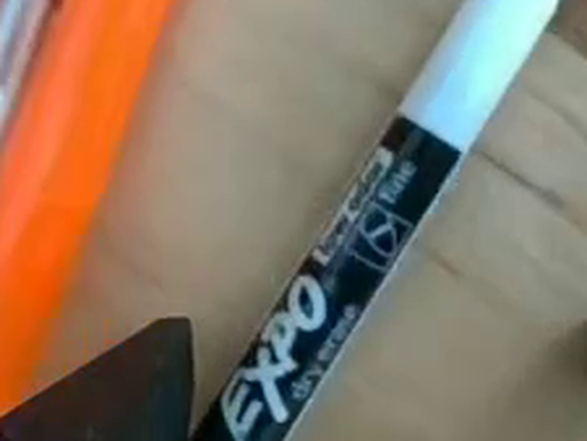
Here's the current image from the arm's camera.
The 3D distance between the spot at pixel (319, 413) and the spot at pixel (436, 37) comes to 52 mm.
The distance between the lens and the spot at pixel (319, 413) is 115 mm.
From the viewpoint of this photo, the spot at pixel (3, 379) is 107 mm away.
